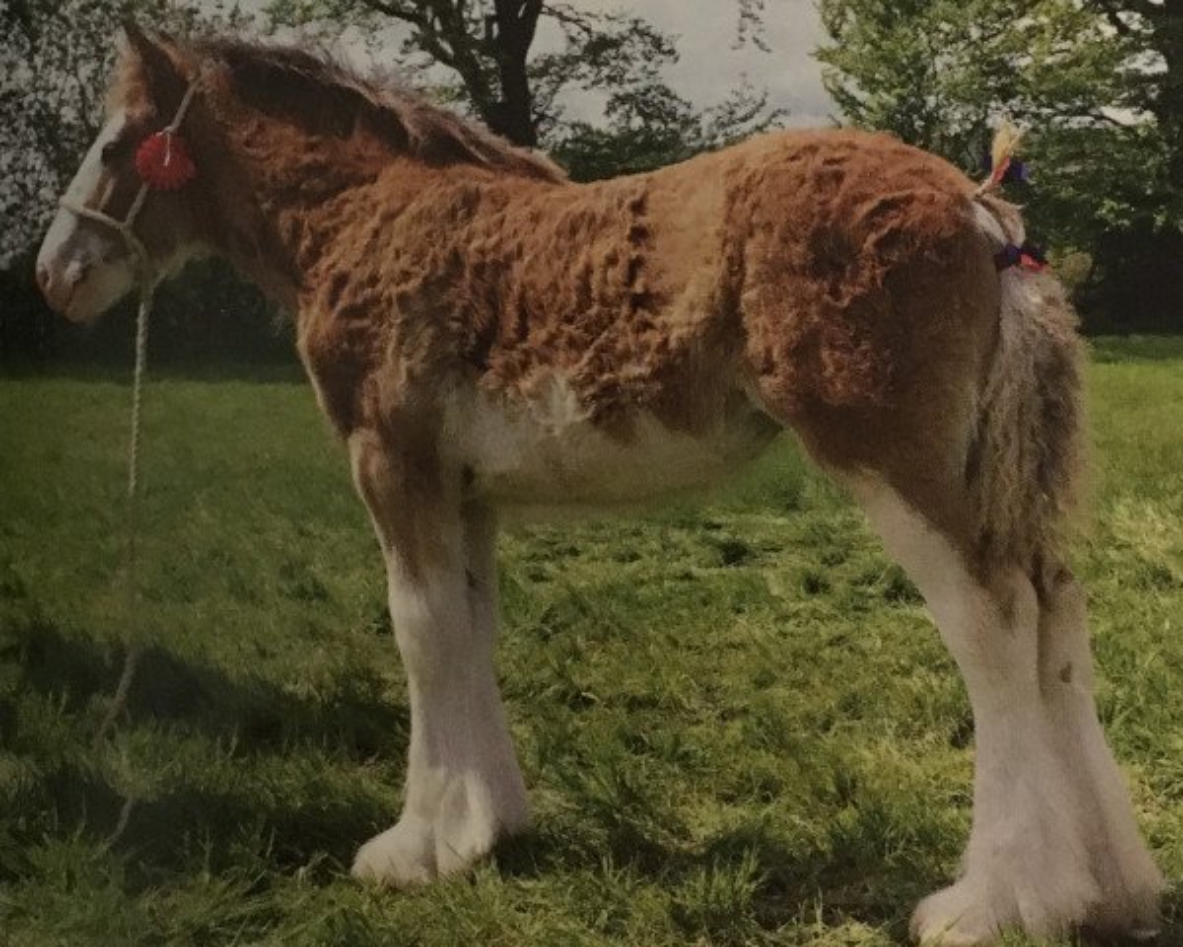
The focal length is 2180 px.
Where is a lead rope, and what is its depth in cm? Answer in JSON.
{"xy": [133, 454], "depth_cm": 438.8}
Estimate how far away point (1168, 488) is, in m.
5.139
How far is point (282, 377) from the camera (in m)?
4.655
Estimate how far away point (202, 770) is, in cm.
453.4
